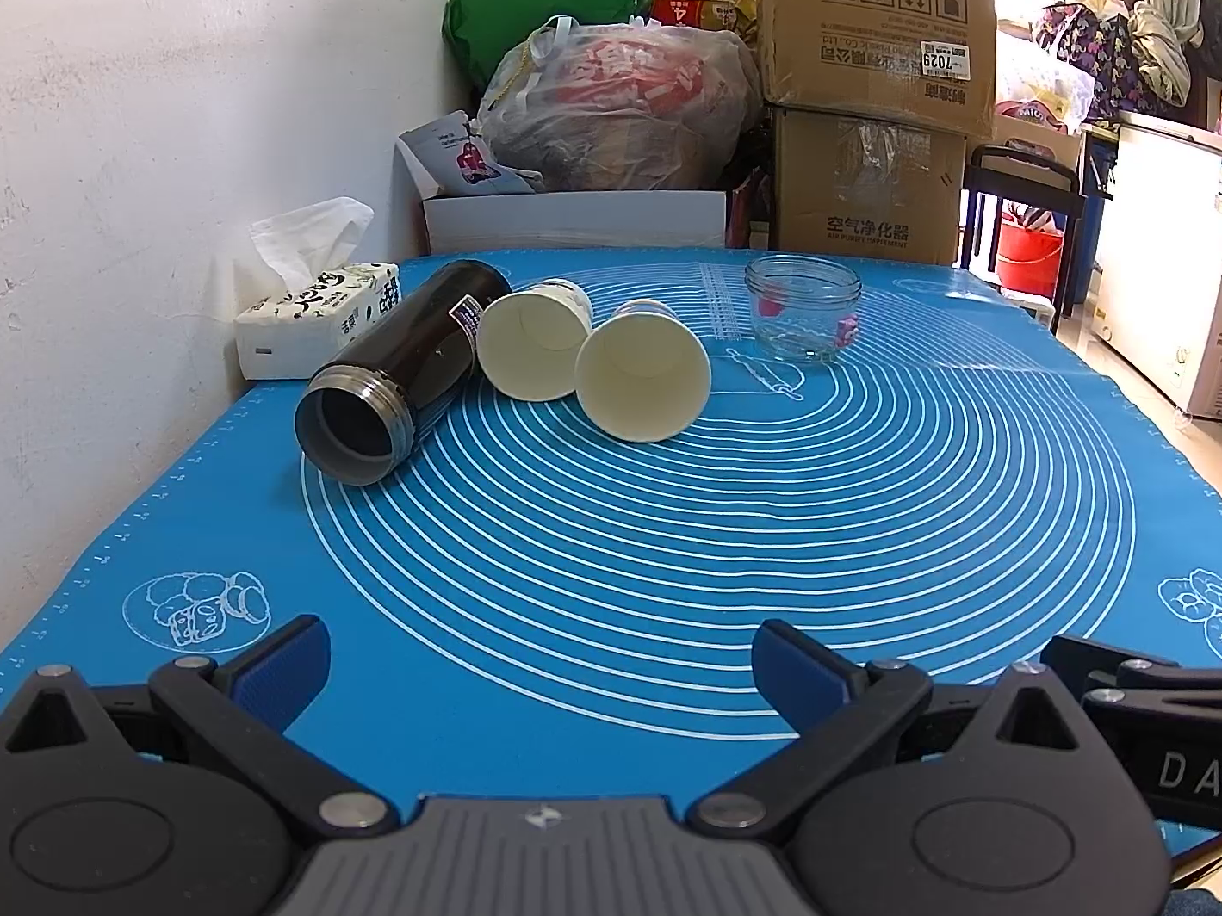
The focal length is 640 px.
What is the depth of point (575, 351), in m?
0.370
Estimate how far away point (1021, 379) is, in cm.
37.5
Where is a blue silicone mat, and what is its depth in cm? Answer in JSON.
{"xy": [715, 554], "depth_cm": 26.0}
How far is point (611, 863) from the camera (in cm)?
5.3
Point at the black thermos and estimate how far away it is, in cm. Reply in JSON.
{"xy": [405, 373], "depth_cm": 31.1}
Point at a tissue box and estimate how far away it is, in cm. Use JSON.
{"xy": [319, 312], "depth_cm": 41.8}
